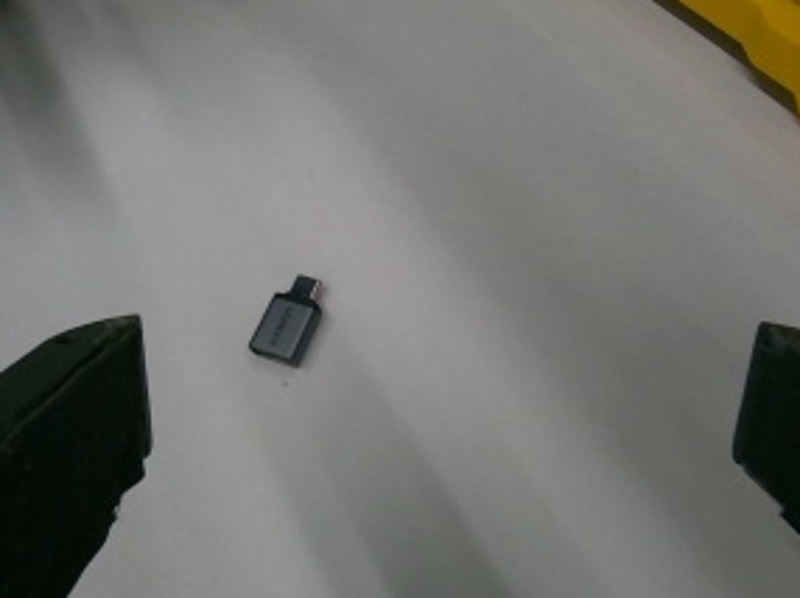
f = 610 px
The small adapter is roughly 0.016 m across.
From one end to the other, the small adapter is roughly 0.027 m.
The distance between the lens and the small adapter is 0.173 m.
